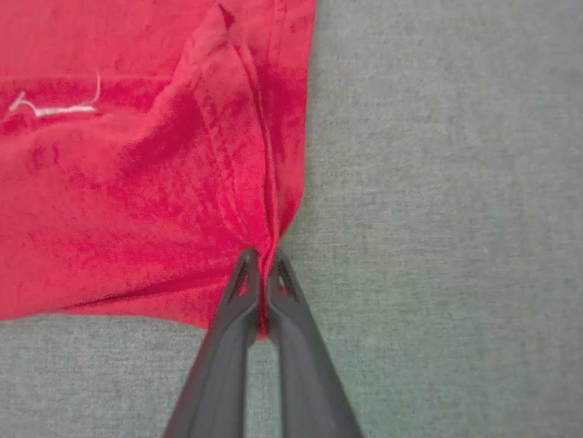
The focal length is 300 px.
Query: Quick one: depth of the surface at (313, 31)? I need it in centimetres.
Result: 13.2 cm
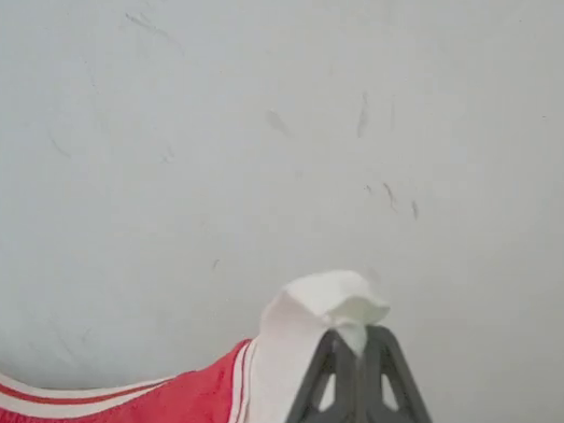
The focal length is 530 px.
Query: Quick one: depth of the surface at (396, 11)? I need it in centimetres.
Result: 32.2 cm
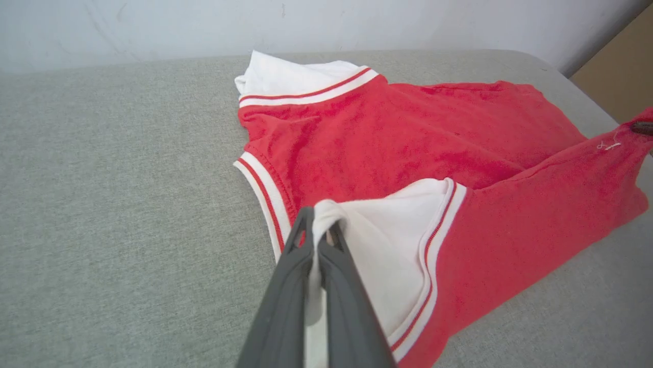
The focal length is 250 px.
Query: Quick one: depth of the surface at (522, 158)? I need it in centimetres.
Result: 27.1 cm
